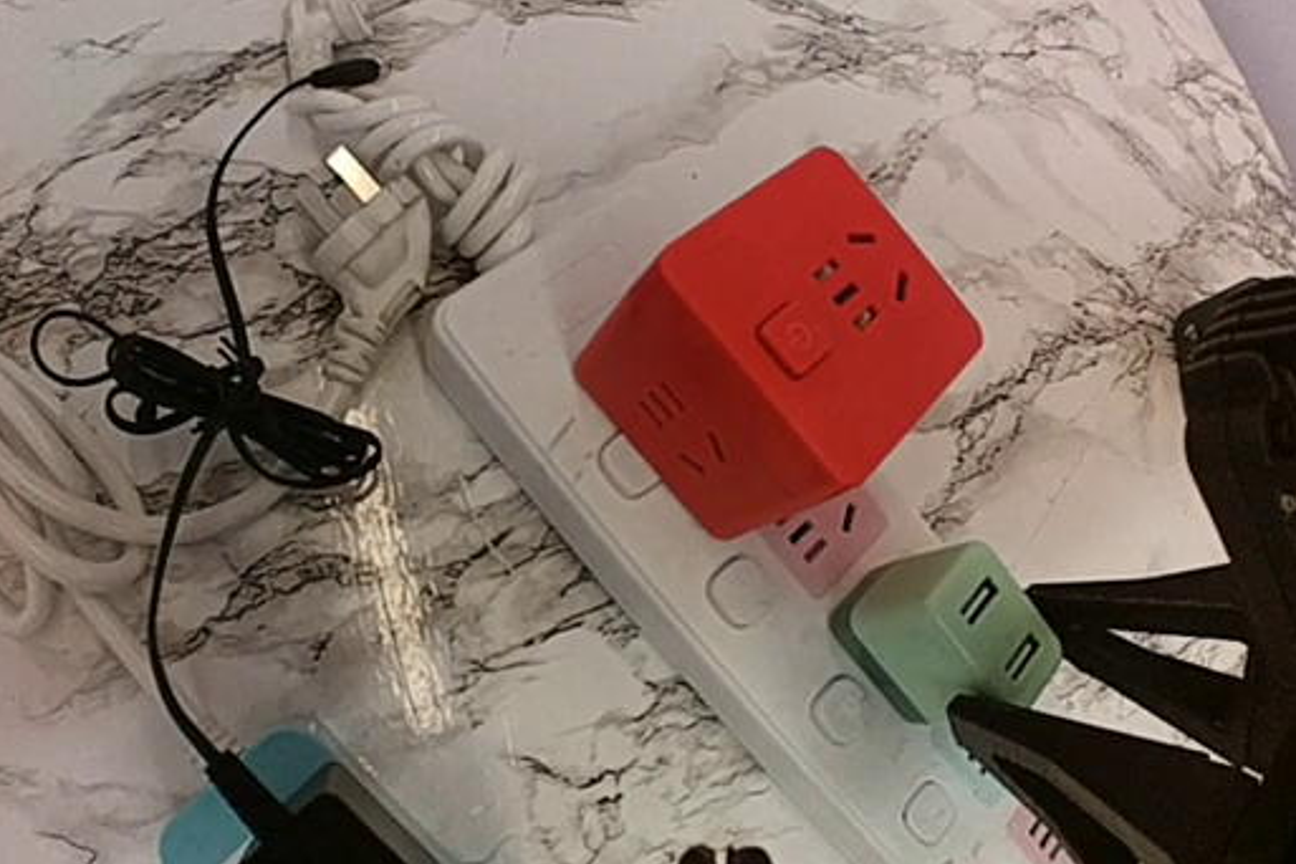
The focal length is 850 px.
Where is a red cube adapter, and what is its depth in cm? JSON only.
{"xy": [784, 344], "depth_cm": 16.0}
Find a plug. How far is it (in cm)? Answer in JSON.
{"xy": [329, 16], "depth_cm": 21.7}
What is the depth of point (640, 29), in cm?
28.5
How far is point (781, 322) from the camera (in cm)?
16.2
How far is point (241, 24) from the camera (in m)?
0.224
